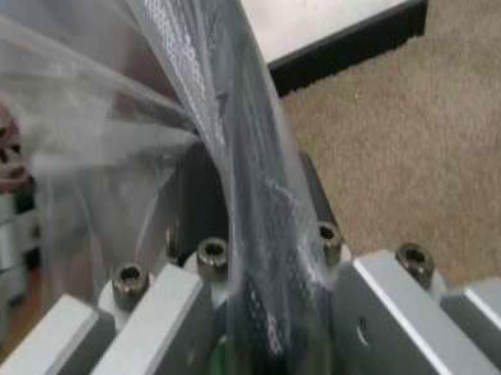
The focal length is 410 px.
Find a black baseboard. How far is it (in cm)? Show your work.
Position in the image: (379, 34)
Edges: (346, 28), (361, 60)
Apparent size = √((361 − 346)² + (60 − 28)²) = 35 px
Real size ≈ 4.8 cm
Depth = focal length × real size / apparent size = 410 × 4.8 / 35 = 56.2 cm
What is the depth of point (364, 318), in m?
0.08
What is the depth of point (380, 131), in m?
0.53
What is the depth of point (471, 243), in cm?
42.5
